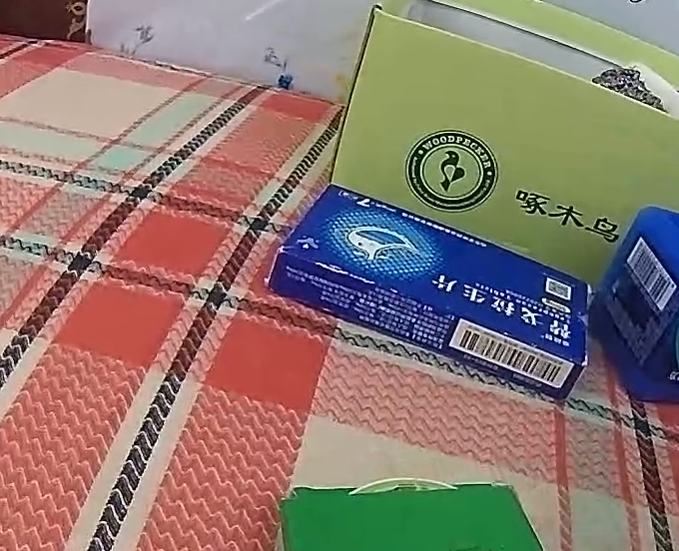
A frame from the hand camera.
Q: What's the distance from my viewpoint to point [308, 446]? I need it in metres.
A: 0.204 metres
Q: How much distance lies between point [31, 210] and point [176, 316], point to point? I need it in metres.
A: 0.084 metres
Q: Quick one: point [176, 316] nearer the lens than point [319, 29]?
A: Yes
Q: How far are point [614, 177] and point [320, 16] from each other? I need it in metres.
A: 0.223 metres
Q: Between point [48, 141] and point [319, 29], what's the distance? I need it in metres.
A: 0.183 metres
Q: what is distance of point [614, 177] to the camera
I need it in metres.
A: 0.279 metres
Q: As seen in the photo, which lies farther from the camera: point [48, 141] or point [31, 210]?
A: Point [48, 141]
